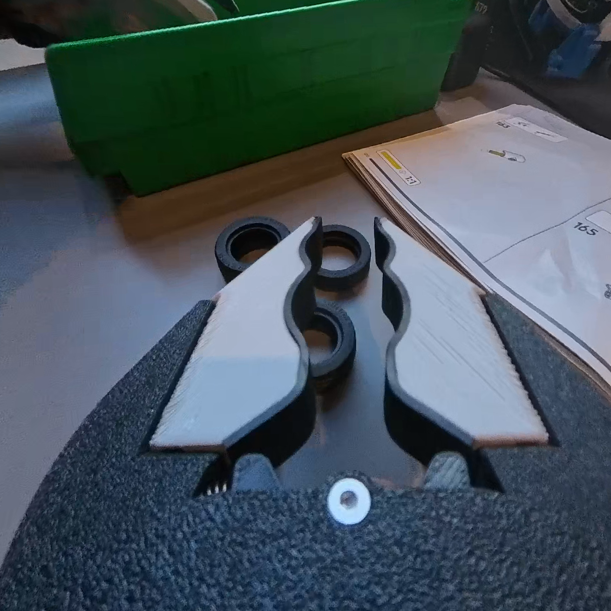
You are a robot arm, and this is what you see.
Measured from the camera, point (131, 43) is 19 centimeters away.
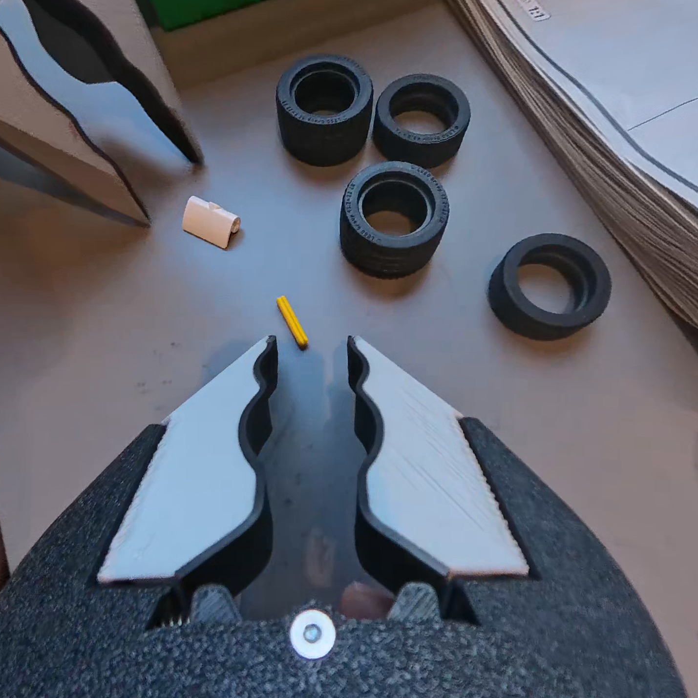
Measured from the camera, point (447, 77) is 22 centimeters away.
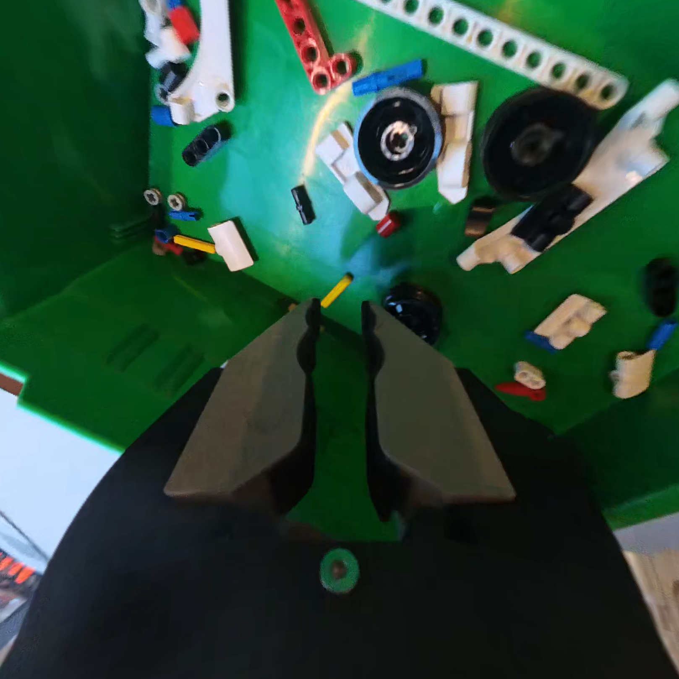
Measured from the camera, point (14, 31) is 9 centimeters away.
